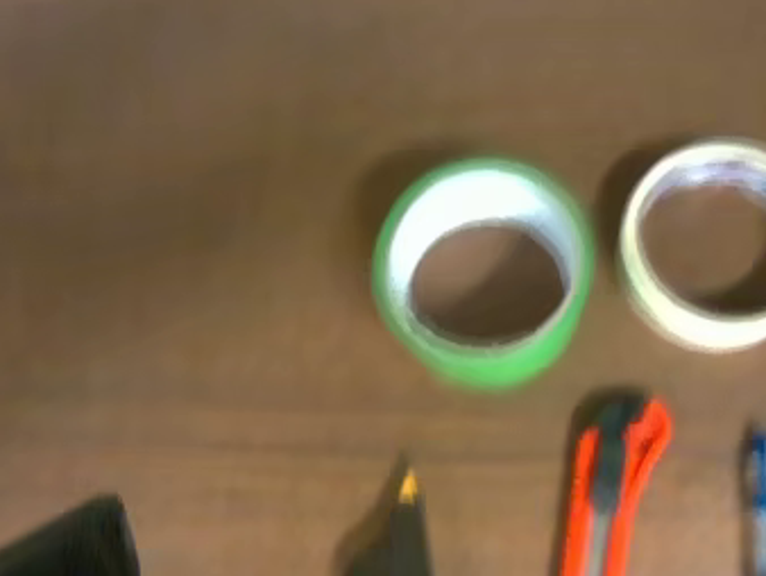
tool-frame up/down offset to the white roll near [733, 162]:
28 mm down.
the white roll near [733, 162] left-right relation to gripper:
Right.
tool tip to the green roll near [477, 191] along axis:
242 mm.
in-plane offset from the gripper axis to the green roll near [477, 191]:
8 mm to the left; 36 mm down.
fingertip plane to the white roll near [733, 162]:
264 mm.
